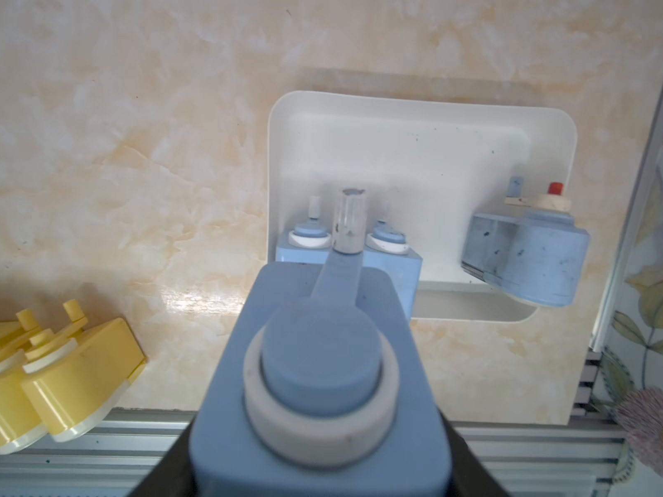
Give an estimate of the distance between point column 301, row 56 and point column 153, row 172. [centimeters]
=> 17.6 cm
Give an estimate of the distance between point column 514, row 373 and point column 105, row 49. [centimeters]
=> 53.8 cm
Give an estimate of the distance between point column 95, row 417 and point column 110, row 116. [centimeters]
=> 25.0 cm
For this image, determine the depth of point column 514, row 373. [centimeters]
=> 35.3 cm
